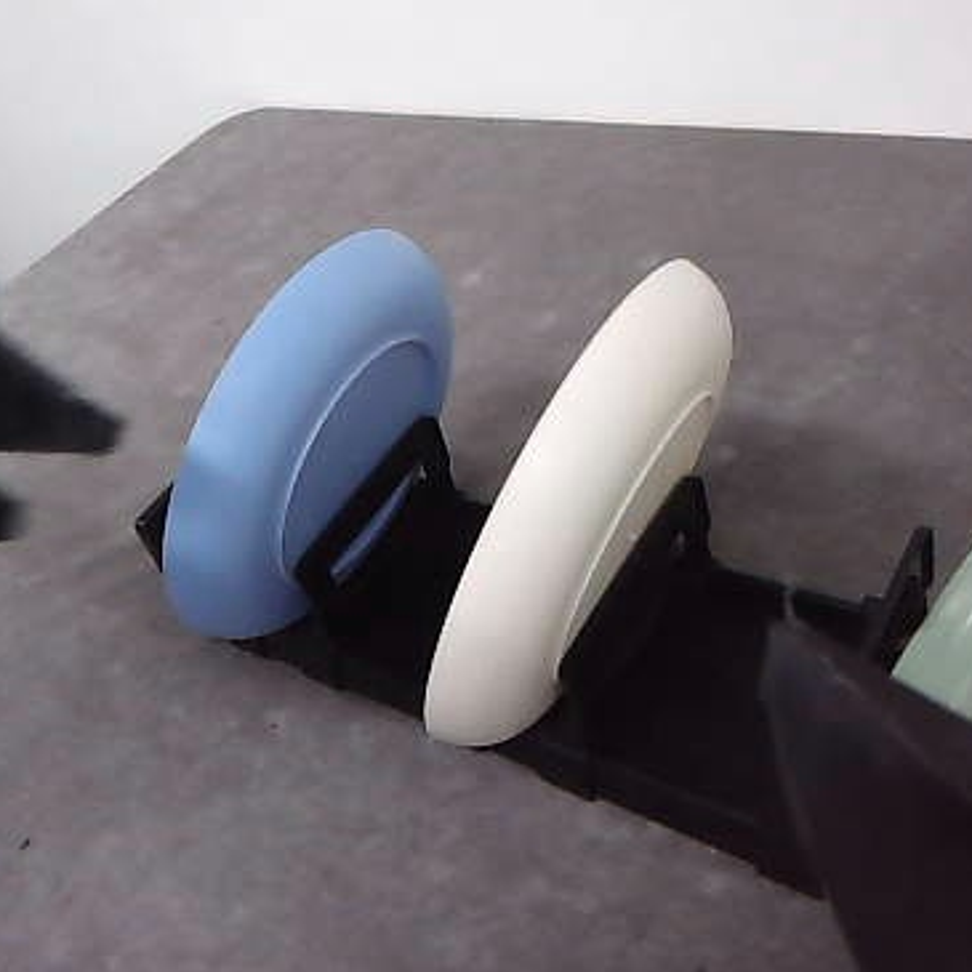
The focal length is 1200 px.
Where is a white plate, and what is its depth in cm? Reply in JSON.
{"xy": [595, 491], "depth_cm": 36.6}
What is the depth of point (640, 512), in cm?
42.0
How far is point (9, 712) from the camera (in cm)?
61.2
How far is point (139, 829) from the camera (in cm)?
52.6
